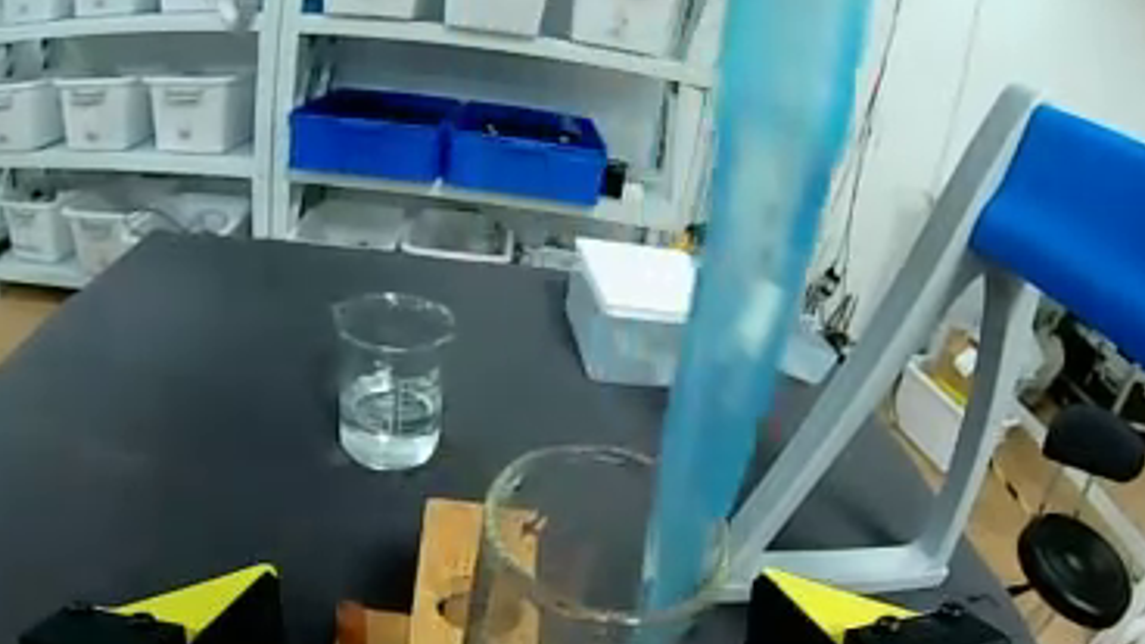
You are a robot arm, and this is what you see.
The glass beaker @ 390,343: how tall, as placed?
8.0 cm
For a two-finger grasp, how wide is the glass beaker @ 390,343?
5.3 cm
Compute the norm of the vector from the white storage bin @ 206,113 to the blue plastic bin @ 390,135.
56.9 cm
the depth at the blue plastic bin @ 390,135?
159.8 cm
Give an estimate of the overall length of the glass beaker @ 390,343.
9.7 cm
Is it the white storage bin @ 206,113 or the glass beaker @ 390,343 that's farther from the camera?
the white storage bin
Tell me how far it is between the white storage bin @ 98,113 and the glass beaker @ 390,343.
185.4 cm
